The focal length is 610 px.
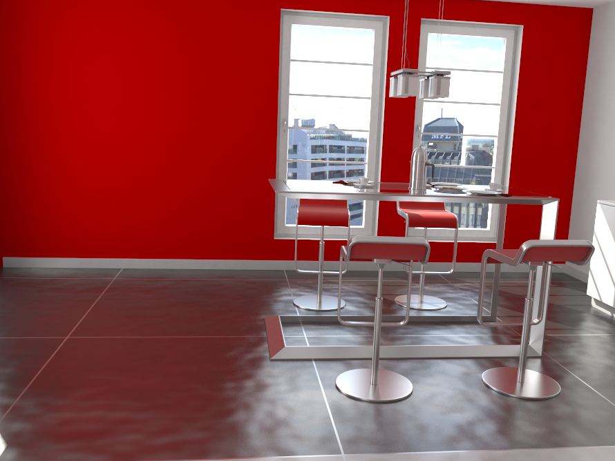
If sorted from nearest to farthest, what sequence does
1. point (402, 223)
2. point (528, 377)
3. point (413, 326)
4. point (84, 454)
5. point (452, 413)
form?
1. point (84, 454)
2. point (452, 413)
3. point (528, 377)
4. point (413, 326)
5. point (402, 223)

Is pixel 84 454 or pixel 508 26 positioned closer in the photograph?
pixel 84 454

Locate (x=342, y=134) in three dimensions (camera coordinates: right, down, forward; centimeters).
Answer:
(34, -93, 588)

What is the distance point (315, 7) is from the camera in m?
5.53

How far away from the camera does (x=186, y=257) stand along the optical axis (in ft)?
19.0

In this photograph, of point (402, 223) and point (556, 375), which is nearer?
point (556, 375)

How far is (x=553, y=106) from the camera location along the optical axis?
5933mm

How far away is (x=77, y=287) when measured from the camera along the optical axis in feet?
16.5

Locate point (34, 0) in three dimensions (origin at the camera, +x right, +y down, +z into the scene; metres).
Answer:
(-2.32, -1.96, 5.27)

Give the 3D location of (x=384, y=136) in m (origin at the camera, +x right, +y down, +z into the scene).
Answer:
(0.73, -0.89, 5.80)

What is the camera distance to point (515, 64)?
592 centimetres

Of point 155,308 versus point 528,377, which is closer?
point 528,377

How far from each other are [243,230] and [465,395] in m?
3.08

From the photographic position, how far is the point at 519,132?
5.94 m

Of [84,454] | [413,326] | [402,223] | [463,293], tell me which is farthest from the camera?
[402,223]

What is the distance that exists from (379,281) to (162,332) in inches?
63.0

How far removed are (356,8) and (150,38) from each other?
6.09 ft

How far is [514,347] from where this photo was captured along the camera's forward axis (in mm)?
3846

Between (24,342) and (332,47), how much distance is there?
12.0ft

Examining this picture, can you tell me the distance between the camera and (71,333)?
394 centimetres

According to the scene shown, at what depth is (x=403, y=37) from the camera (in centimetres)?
566

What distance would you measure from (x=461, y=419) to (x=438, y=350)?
2.78ft

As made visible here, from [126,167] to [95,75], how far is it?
0.84 metres
